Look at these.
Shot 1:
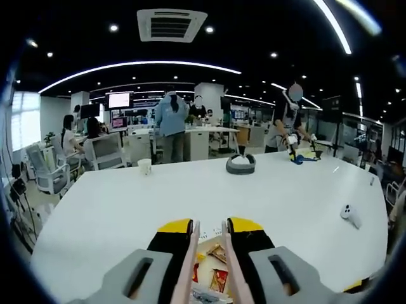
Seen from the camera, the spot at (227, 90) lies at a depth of 5.2 metres.
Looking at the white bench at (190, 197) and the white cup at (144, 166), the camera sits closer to the white bench.
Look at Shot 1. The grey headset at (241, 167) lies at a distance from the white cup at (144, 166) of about 0.5 metres.
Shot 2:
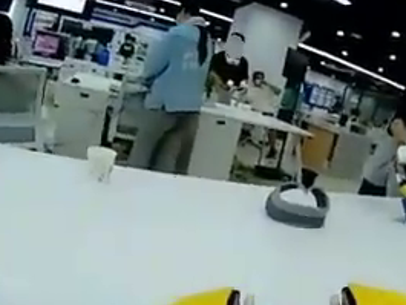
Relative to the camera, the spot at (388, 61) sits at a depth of 4.7 metres.
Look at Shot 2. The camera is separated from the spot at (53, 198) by 0.6 metres.
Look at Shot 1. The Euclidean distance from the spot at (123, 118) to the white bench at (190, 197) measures 2.5 metres.
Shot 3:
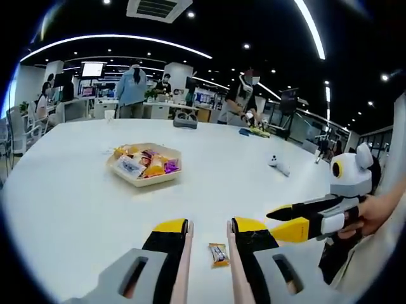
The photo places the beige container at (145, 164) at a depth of 0.3 metres.
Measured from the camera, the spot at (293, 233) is 0.1 metres away.
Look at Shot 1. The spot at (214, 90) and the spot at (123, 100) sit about 4.0 metres from each other.
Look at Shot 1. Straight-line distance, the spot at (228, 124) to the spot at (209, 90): 2.3 metres.
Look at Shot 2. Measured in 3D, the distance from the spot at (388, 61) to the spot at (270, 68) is 2.1 metres.
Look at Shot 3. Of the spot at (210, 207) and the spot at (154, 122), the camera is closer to the spot at (210, 207).
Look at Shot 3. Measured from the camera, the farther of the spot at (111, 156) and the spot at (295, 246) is the spot at (111, 156).
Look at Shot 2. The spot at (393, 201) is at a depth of 1.2 metres.
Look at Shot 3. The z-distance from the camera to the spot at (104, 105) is 1.8 metres.
